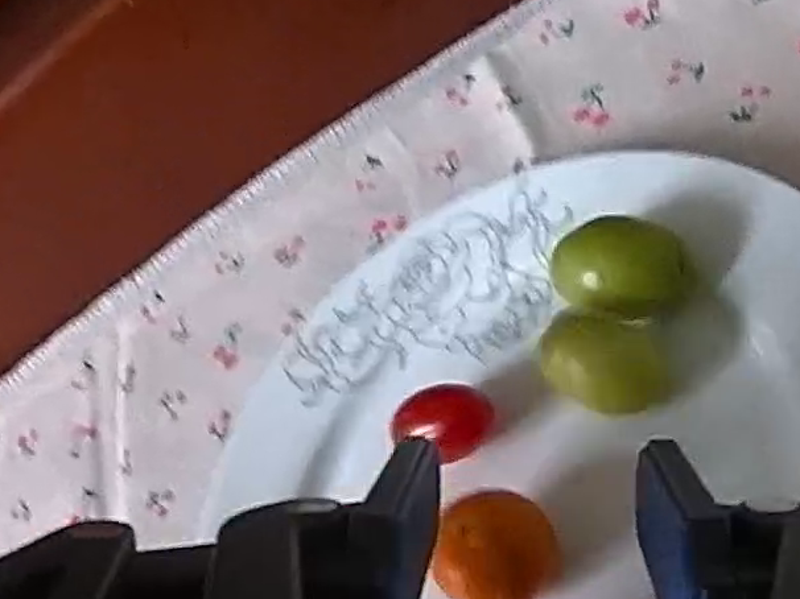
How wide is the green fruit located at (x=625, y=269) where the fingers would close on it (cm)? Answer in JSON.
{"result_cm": 2.5}
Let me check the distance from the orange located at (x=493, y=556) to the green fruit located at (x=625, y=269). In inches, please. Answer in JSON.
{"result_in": 3.0}
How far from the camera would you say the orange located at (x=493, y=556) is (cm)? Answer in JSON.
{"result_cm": 21.0}
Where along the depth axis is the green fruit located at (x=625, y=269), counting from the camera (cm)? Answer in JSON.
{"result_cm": 24.0}
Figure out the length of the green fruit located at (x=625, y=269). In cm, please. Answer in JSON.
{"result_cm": 3.6}
